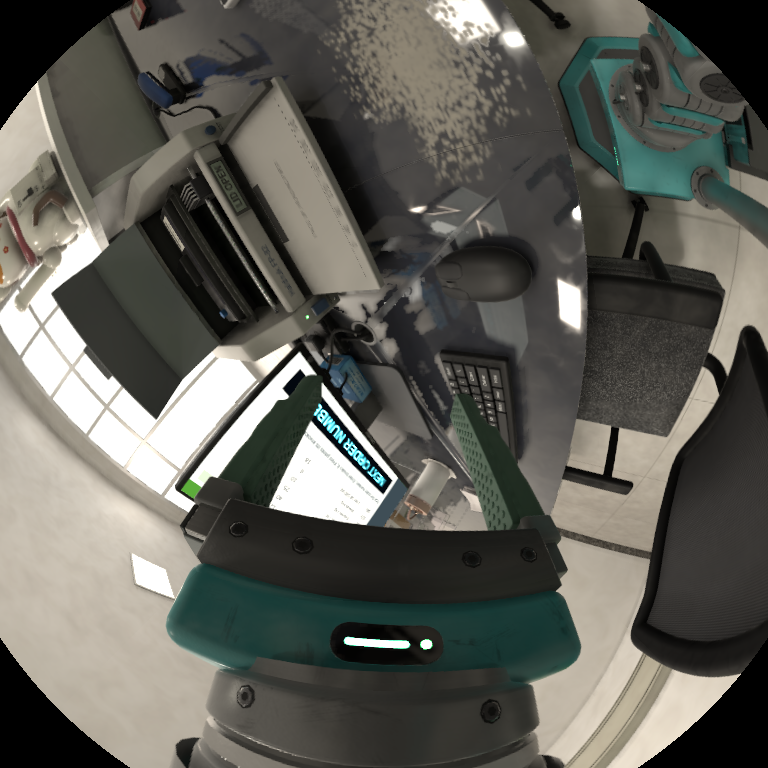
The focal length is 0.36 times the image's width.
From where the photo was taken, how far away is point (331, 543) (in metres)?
0.052

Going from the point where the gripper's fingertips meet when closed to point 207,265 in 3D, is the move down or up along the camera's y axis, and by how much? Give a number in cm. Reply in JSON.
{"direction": "up", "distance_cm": 20.0}

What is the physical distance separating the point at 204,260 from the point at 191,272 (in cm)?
3.5

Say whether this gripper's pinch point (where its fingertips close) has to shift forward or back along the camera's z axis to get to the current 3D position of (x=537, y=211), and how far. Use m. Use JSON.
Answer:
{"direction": "forward", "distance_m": 0.021}

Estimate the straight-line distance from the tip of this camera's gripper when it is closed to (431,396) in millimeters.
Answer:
379

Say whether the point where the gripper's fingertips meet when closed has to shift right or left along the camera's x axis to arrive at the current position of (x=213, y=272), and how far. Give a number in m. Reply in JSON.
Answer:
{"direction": "left", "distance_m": 0.281}

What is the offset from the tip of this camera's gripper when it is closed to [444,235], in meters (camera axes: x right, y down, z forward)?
(0.063, -0.170, 0.100)

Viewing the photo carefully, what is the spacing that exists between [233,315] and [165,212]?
0.726ft

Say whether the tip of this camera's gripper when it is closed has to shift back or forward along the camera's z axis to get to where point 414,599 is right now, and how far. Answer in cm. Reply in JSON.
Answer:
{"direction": "back", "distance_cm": 12.7}

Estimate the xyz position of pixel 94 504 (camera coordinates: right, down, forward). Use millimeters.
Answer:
(-4012, 1670, 2049)

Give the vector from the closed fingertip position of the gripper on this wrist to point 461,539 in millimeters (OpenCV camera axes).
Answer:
(16, 29, -112)

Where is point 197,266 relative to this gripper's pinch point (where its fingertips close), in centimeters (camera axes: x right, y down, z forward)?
(-30.8, -20.0, 18.6)

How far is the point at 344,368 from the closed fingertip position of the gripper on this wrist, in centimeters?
40.7

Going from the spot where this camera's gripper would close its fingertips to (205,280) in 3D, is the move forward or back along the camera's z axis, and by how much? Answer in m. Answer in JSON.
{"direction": "forward", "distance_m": 0.210}

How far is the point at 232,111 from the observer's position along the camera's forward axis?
22.7cm

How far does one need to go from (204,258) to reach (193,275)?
1.50 inches

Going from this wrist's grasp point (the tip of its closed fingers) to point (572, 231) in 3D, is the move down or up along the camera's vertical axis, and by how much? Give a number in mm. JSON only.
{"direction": "up", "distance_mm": 144}

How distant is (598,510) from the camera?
1780 mm

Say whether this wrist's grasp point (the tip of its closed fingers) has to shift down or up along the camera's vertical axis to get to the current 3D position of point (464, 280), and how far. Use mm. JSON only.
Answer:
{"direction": "up", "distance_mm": 113}

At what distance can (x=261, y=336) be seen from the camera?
0.399 metres
